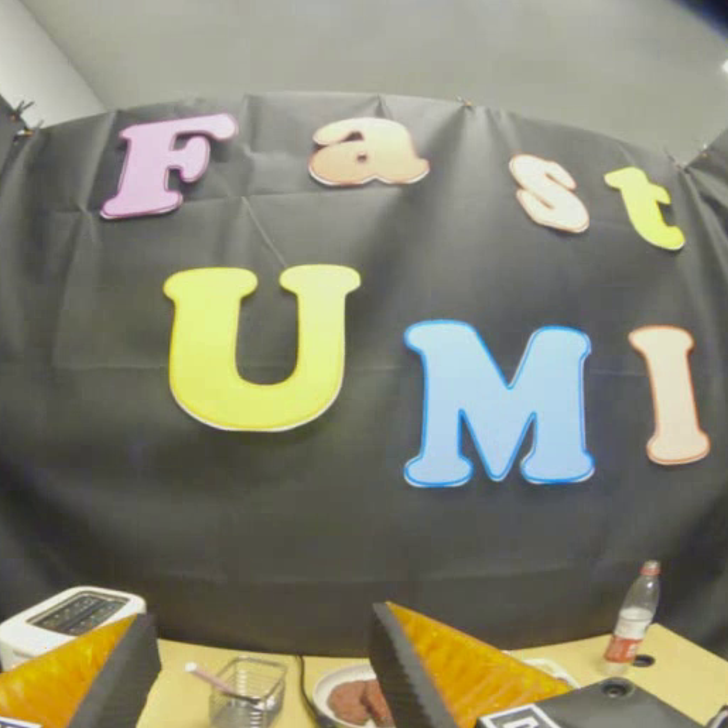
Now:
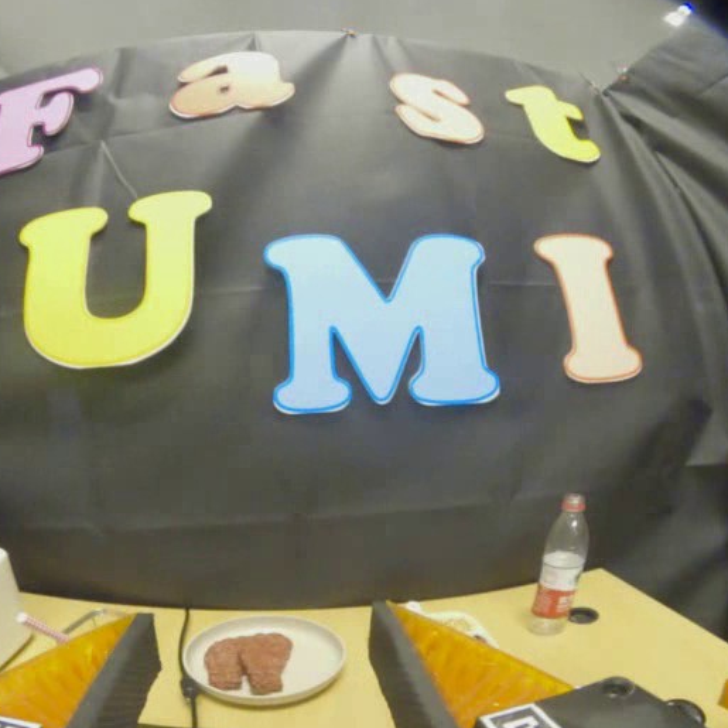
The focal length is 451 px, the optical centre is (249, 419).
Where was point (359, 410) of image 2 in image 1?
[477, 486]
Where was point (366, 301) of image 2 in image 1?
[492, 388]
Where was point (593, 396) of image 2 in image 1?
[667, 475]
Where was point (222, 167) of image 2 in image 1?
[365, 242]
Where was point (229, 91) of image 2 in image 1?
[367, 161]
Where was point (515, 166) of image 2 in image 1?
[614, 254]
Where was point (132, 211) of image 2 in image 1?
[282, 279]
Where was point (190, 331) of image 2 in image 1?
[335, 405]
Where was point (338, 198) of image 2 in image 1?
[467, 282]
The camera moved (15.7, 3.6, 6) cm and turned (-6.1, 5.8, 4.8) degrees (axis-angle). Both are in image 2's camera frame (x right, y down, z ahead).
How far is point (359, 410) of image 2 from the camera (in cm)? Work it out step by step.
In image 1: (477, 486)
Lens distortion: too large to triangulate
Depth ≈ 67.0 cm
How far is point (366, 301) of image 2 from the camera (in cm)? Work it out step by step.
In image 1: (492, 388)
Lens distortion: too large to triangulate
Depth ≈ 68.1 cm
